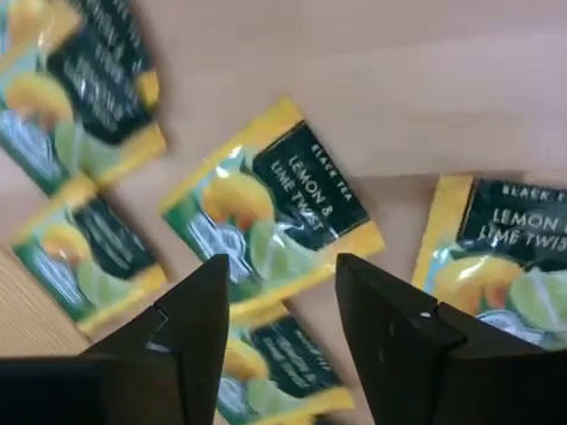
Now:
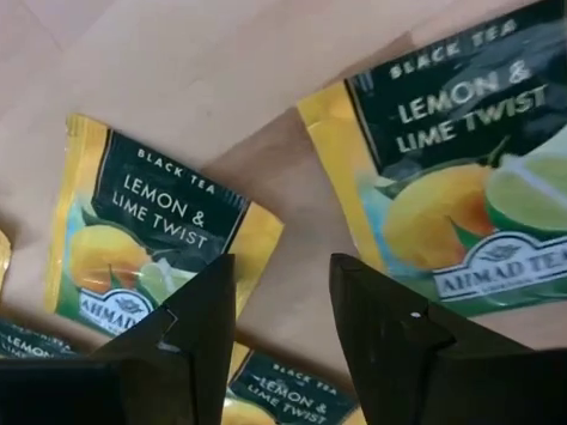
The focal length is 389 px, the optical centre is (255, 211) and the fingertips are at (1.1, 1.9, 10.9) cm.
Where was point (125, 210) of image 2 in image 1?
[277, 177]
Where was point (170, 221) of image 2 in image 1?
[306, 202]
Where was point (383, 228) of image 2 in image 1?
[436, 274]
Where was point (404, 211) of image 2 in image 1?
[457, 270]
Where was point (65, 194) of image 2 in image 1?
[232, 143]
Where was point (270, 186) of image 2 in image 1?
[386, 212]
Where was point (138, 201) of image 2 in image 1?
[291, 176]
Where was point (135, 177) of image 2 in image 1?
[300, 160]
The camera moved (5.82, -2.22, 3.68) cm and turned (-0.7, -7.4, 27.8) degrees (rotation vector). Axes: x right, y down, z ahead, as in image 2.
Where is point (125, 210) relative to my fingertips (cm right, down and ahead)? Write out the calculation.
Same point in image 1: (277, 177)
Lens distortion: small
Without the rotation = (277, 177) rotated by (0.7, 7.4, -27.8) degrees = (306, 153)
Parallax in x = 306 - 125 = 181 px
Pixels from centre = 306 - 255 = 51 px
Depth = (focal length * move right - pixels from centre * move ahead) / parallax = (389 * 5.82 - 51 * 3.68) / 181 = (2263.98 - 187.68) / 181 = 2076.3 / 181 = 11.5 cm
Right of the camera = (x - centre x) * depth / focal length = (125 - 255) * 11.5 / 389 = -3.8 cm
Down from the camera = (y - centre y) * depth / focal length = (210 - 211) * 11.5 / 389 = 0.0 cm
From the fingertips = (right, down, depth) - fingertips = (-3.8, 0.0, 11.5) - (1.1, 1.9, 10.9) = (-4.9, -1.9, 0.6) cm
Would closing now pinch that exact spot? maybe
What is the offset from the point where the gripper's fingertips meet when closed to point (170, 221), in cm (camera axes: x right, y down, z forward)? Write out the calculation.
Same point in image 1: (306, 202)
Lens distortion: small
Without the rotation = (306, 202) rotated by (0.7, 7.4, -27.8) degrees = (345, 162)
Parallax in x = 345 - 170 = 175 px
Pixels from centre = 345 - 255 = 90 px
Depth = (focal length * move right - pixels from centre * move ahead) / parallax = (389 * 5.82 - 90 * 3.68) / 175 = (2263.98 - 331.2) / 175 = 1932.78 / 175 = 11.0 cm
Right of the camera = (x - centre x) * depth / focal length = (170 - 255) * 11.0 / 389 = -2.4 cm
Down from the camera = (y - centre y) * depth / focal length = (221 - 211) * 11.0 / 389 = 0.3 cm
From the fingertips = (right, down, depth) - fingertips = (-2.4, 0.3, 11.0) - (1.1, 1.9, 10.9) = (-3.5, -1.6, 0.1) cm
Would closing now pinch that exact spot? maybe
